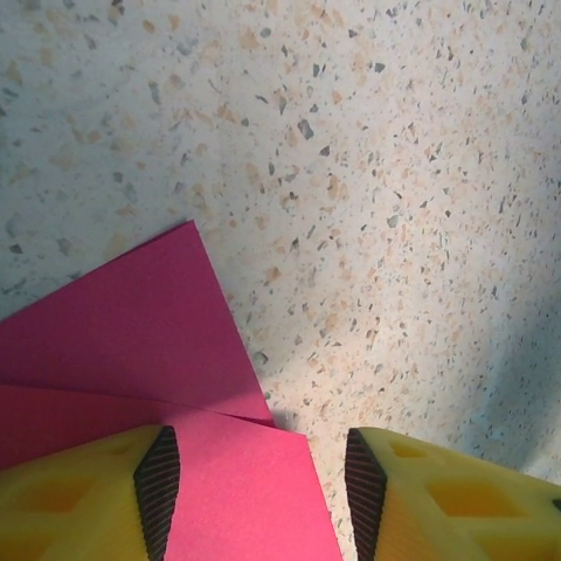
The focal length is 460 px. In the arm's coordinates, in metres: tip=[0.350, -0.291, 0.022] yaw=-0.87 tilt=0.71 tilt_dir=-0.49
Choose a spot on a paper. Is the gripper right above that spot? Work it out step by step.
Paper: at (249, 503)
Spot straight below the gripper: (233, 427)
Offset right in the picture ≈ 0.004 m
Offset up in the picture ≈ -0.022 m
Picture right, in the arm's axes = (cos(yaw), sin(yaw)) = (cos(-0.87), sin(-0.87)) = (0.645, -0.764)
Picture up, in the arm's axes = (-sin(yaw), cos(yaw)) = (0.764, 0.645)
Move = offset right × picture right + offset up × picture up = 0.004 × (0.645, -0.764) + (-0.022) × (0.764, 0.645) = (-0.014, -0.017) m
New position = tip + move = (0.350, -0.291) + (-0.014, -0.017) = (0.336, -0.308) m
Length of the move = √((-0.014)² + (-0.017)²) = 0.022 m
Lined up (within 0.02 m)? 0.022 ≥ 0.02, so no
